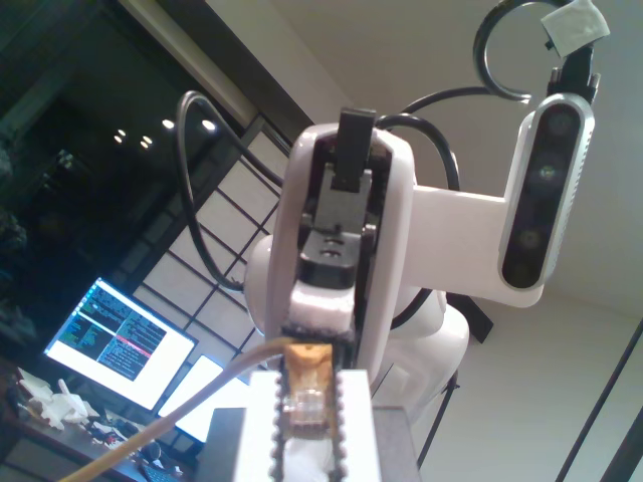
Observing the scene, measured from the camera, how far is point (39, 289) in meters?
2.566

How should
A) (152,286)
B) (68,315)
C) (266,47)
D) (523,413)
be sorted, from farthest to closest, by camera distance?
(523,413) → (266,47) → (152,286) → (68,315)

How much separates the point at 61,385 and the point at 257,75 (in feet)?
5.370

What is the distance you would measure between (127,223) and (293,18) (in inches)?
46.99

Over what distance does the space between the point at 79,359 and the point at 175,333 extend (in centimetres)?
32.7

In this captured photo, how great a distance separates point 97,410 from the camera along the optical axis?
79.70 inches

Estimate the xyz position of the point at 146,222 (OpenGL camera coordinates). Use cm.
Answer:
(-80.9, 10.6, -281.7)

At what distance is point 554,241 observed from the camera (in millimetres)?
332

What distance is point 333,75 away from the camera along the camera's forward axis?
299.6 cm

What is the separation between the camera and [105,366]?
2084mm

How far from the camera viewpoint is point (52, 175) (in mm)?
2648

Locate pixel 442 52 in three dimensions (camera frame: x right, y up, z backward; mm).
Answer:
(464, 748, -2389)

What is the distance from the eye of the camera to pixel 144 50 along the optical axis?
2.778 meters

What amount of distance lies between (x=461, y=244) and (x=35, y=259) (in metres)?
2.571

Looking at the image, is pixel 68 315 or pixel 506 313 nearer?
pixel 68 315

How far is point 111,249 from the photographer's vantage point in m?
2.726

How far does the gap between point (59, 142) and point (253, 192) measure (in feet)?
2.901

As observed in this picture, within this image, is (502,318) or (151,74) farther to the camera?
(502,318)

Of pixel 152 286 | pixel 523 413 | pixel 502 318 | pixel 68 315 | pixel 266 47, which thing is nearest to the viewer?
pixel 68 315

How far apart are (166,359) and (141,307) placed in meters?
0.211

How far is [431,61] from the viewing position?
2475mm

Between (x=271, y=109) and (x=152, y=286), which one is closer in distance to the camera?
(x=152, y=286)

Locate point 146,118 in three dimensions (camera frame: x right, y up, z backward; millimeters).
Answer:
(-811, 582, -2832)
